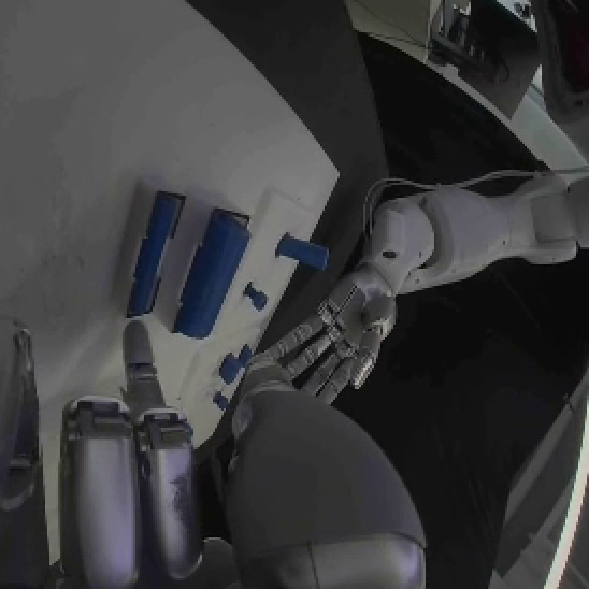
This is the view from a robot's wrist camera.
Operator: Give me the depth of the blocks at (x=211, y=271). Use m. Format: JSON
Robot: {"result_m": 0.179}
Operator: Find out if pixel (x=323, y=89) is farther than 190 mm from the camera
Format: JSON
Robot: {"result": true}
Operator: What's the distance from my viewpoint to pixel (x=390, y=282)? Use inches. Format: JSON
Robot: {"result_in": 16.2}
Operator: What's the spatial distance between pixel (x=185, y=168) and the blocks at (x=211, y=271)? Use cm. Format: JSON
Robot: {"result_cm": 5.4}
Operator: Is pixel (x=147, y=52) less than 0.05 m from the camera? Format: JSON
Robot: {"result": false}
